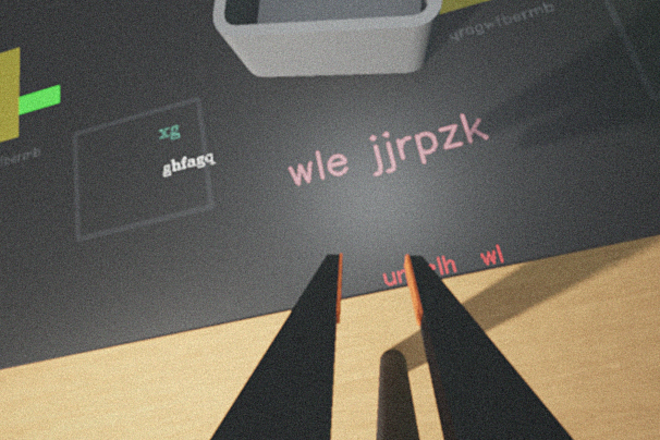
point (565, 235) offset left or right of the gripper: right by 109 millimetres
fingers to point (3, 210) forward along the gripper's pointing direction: 79 millimetres
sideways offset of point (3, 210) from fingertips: left by 267 millimetres
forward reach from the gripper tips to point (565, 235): 37 millimetres
